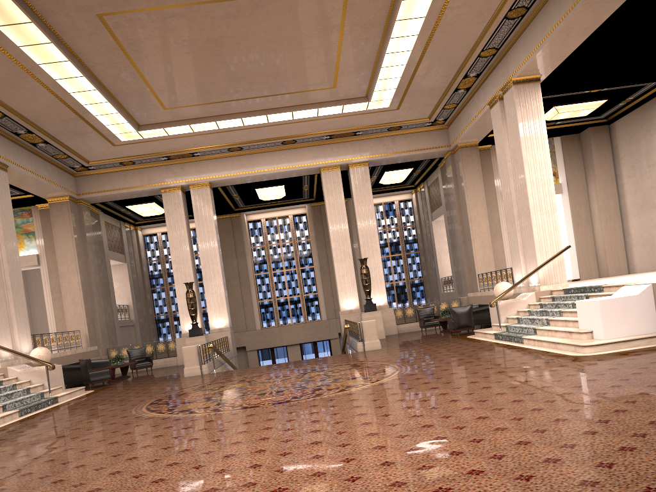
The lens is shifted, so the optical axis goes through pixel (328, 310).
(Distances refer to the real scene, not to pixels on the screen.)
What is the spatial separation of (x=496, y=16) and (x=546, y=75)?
249 centimetres

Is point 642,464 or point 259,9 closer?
point 642,464

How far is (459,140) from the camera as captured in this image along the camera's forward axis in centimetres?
1940

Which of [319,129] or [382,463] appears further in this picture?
[319,129]

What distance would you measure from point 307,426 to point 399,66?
11.5 meters

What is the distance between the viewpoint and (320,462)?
194 inches

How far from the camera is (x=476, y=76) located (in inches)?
633

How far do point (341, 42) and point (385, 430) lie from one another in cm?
1065

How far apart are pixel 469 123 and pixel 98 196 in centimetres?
1298

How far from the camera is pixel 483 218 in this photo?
1997 cm

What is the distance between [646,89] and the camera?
56.2ft

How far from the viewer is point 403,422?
6.03 meters

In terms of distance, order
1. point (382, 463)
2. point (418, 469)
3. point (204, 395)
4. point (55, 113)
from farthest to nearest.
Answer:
point (55, 113) → point (204, 395) → point (382, 463) → point (418, 469)

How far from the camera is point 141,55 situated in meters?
12.5

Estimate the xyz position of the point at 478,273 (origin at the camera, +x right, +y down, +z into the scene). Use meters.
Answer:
(5.34, -1.31, 19.96)

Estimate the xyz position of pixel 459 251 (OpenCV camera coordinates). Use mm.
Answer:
(4922, -2219, 21101)

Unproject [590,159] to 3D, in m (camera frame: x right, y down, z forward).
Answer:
(9.44, -5.46, 20.32)

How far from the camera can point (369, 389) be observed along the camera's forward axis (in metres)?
8.54

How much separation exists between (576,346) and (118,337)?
18.0 m

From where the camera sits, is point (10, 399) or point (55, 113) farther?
point (55, 113)

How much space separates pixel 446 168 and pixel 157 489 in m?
18.8

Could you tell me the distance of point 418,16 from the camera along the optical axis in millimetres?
12308

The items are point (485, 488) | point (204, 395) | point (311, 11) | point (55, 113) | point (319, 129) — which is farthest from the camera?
point (319, 129)
